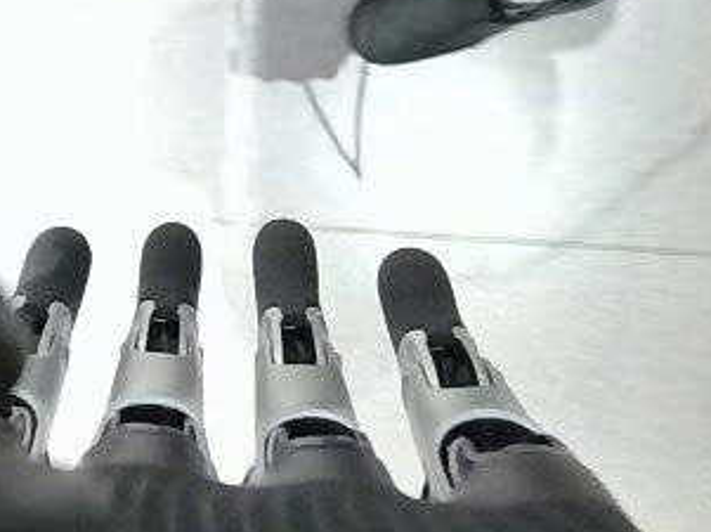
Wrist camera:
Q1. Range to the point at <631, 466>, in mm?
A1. 622mm.

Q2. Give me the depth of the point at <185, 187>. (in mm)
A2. 565mm.

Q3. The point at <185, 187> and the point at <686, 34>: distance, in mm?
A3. 364mm.

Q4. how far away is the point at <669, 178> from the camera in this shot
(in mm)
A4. 570mm.

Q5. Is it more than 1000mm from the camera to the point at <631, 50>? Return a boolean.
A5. False

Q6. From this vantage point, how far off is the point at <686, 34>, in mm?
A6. 546mm.

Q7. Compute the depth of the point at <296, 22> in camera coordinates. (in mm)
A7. 536mm.

